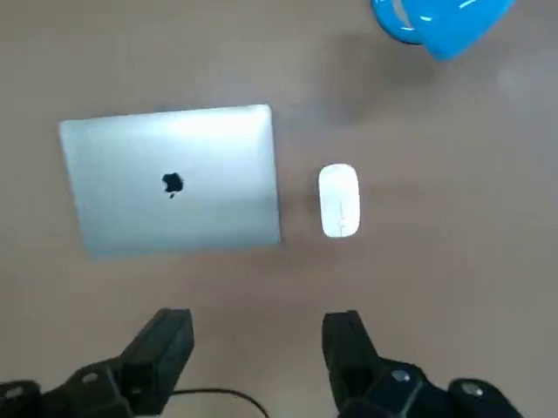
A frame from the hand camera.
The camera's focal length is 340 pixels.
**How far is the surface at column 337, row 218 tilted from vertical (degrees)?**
86 degrees

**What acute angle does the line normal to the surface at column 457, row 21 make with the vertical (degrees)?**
29 degrees

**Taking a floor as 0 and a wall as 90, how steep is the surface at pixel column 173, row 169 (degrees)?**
0 degrees

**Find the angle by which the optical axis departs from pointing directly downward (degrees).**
11 degrees

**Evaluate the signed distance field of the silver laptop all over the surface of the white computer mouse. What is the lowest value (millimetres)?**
61 millimeters

